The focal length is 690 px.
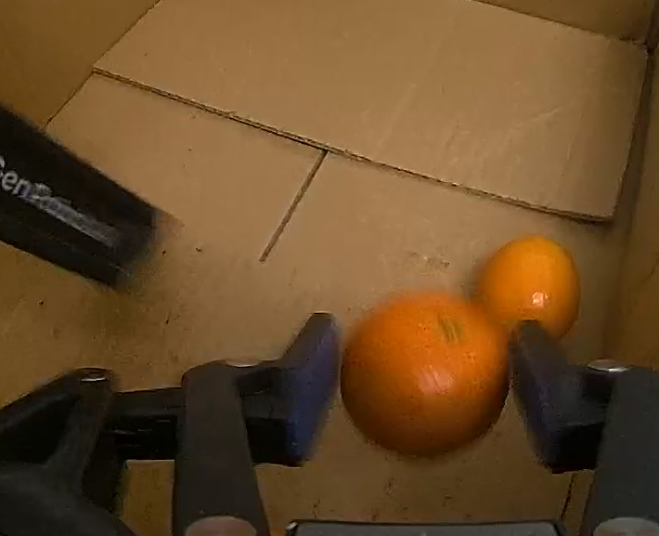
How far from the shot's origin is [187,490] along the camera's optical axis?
0.07m

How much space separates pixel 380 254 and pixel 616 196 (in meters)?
0.10

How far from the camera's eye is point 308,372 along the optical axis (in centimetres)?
11.1

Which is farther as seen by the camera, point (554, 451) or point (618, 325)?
point (618, 325)

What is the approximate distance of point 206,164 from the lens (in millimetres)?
305

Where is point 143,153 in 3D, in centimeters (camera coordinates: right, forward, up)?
(-8.6, 31.0, 5.0)

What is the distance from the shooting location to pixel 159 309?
0.27 meters

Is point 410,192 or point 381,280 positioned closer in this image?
point 381,280

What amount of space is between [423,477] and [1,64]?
244 mm

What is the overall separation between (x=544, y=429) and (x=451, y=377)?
0.100 feet

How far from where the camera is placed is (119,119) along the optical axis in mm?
321

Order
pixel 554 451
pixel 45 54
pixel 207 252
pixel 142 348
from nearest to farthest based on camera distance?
pixel 554 451 < pixel 142 348 < pixel 207 252 < pixel 45 54

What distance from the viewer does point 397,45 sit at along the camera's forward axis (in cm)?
34.0

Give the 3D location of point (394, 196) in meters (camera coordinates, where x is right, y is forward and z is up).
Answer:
(0.027, 0.288, 0.030)

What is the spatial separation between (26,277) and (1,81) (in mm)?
89

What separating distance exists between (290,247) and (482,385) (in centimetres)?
16.2

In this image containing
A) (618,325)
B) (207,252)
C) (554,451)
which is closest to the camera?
(554,451)

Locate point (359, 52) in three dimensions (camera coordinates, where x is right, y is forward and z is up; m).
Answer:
(0.014, 0.337, 0.108)

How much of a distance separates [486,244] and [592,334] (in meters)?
0.06

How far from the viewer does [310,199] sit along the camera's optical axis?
0.29 m

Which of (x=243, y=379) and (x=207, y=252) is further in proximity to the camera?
(x=207, y=252)

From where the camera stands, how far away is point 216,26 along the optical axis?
0.35 meters

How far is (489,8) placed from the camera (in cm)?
35.3
